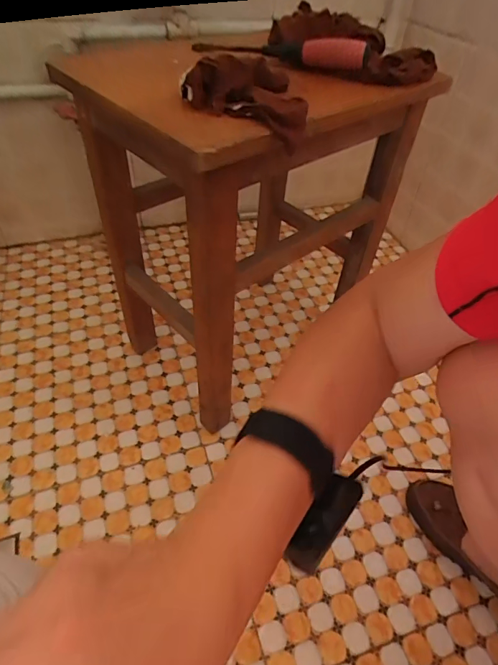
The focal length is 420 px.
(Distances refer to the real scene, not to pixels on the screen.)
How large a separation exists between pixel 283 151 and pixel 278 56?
160mm

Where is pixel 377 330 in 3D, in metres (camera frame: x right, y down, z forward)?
(0.091, -0.001, 0.299)

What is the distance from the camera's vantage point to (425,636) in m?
0.484

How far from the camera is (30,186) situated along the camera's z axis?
83.6cm

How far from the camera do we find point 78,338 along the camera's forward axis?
0.765 meters

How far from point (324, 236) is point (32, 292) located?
60.7cm

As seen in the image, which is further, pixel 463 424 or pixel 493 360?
pixel 463 424

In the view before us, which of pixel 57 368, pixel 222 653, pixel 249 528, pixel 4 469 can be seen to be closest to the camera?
pixel 222 653

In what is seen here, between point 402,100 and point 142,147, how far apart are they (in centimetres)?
27.5

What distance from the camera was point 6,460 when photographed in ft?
1.982

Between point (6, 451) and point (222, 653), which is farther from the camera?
point (6, 451)

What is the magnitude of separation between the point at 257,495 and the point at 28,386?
58.2 cm

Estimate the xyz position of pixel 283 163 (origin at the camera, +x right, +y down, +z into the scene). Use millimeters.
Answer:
(31, -155, 386)

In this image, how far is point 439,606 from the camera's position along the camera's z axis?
0.507 meters

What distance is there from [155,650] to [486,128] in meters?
0.961

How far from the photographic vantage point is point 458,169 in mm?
859

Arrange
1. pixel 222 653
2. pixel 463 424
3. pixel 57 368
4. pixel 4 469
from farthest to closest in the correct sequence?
pixel 57 368
pixel 4 469
pixel 463 424
pixel 222 653

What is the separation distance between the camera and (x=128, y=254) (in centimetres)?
59.9

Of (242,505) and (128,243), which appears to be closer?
(242,505)

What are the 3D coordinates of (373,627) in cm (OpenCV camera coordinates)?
(14.5, 34.2, 49.0)

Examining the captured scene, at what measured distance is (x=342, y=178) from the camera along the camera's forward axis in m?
1.000

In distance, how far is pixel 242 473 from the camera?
0.805 ft

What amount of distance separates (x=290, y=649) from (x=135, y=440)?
33.5 cm
